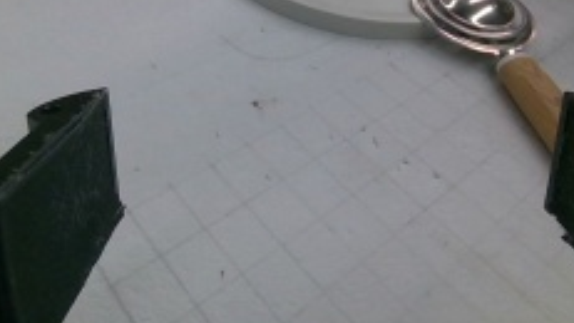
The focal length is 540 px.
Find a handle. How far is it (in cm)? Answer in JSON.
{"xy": [533, 88], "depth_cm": 26.4}
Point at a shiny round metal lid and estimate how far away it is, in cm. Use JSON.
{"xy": [470, 11], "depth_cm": 30.8}
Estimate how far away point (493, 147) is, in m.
0.255
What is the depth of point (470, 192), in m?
0.234
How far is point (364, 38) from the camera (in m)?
0.307
